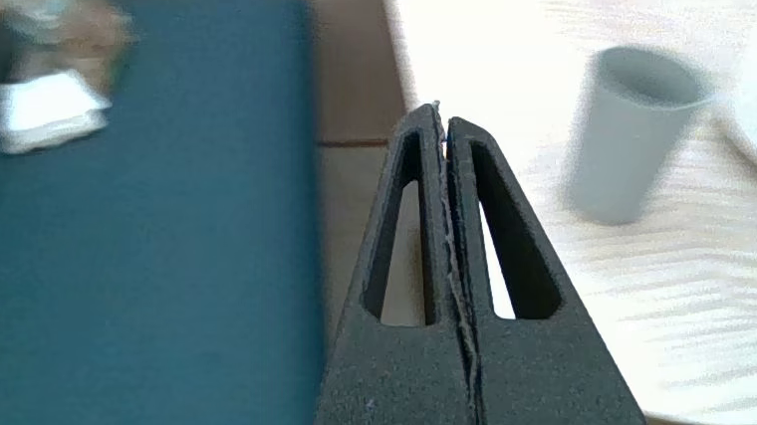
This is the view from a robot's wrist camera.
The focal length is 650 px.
The camera sees the cup at a depth of 41.8 centimetres.
The actual length of the cup is close to 12.7 centimetres.
A grasp on the cup requires a jaw opening of about 6.6 centimetres.
